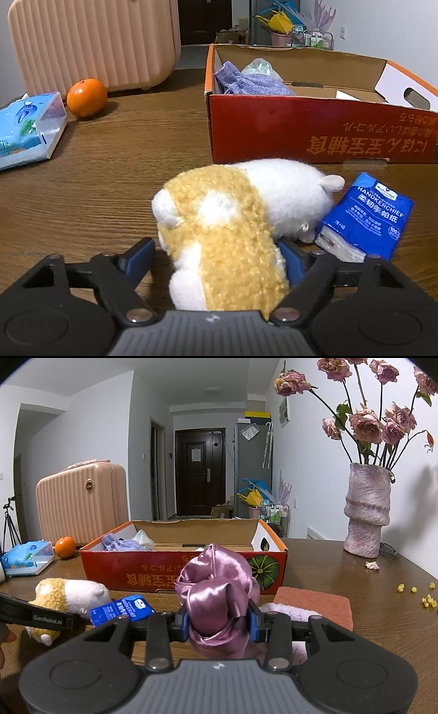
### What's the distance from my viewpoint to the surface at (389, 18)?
I'd say 86.1 centimetres.

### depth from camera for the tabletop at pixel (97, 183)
22.2 centimetres from the camera.

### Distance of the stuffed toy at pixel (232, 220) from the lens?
11.8 centimetres.

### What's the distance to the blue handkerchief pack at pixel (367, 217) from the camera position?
Its depth is about 14.7 centimetres.

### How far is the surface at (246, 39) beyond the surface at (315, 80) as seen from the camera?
The surface at (246, 39) is 308.0 centimetres farther back.

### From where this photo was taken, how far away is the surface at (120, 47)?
Maybe 33.1 centimetres.

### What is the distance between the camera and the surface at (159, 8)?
30.2 centimetres from the camera.

